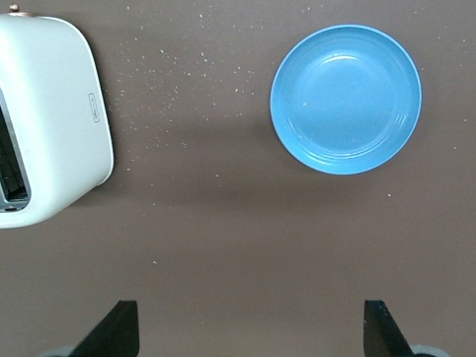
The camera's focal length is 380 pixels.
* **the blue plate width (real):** 196 mm
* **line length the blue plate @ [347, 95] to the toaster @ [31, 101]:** 367 mm
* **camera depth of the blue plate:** 515 mm
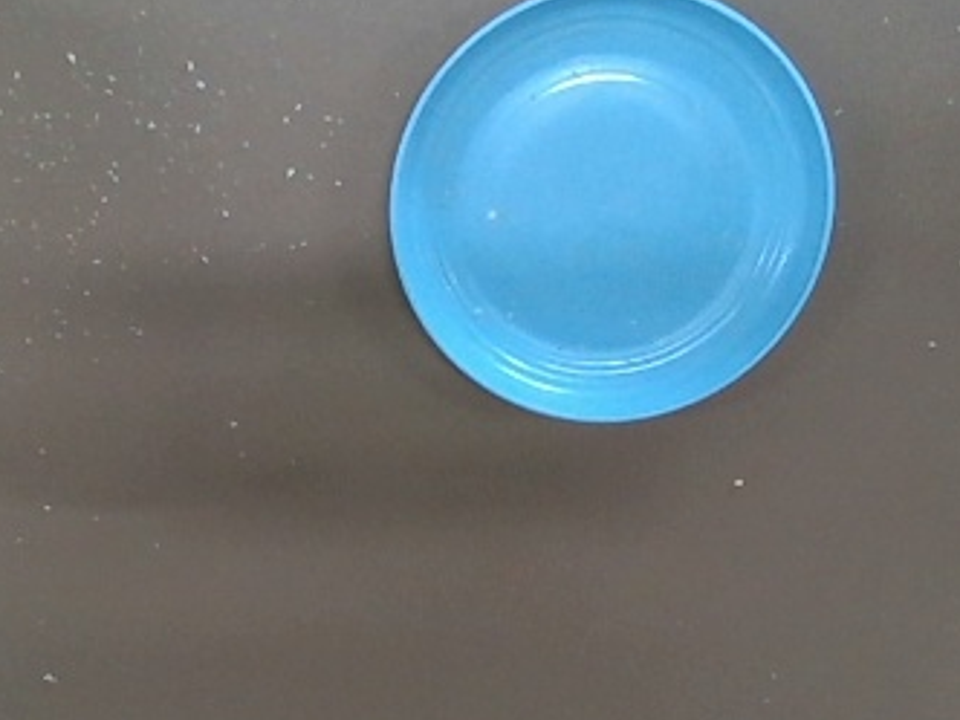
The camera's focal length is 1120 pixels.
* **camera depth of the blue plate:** 512 mm
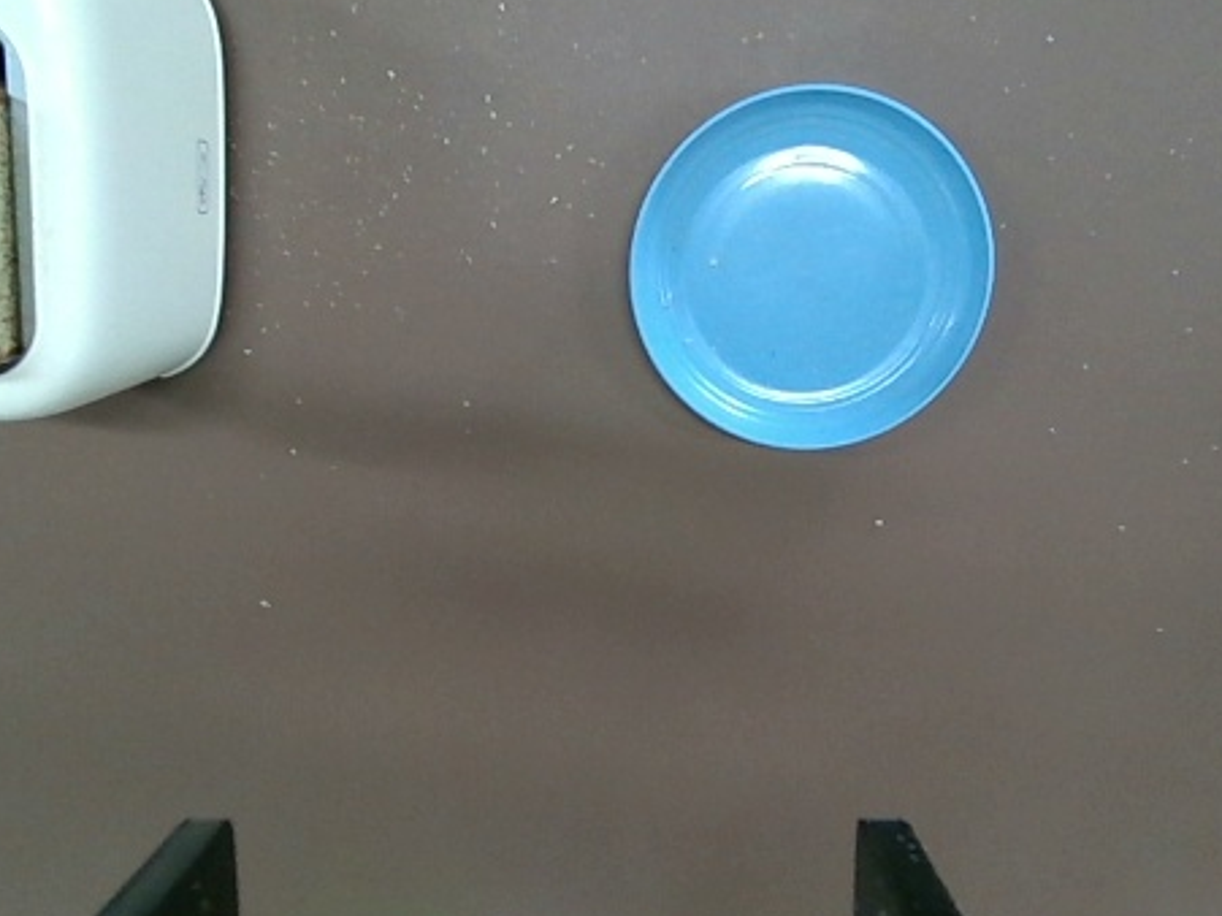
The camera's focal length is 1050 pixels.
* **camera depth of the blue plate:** 582 mm
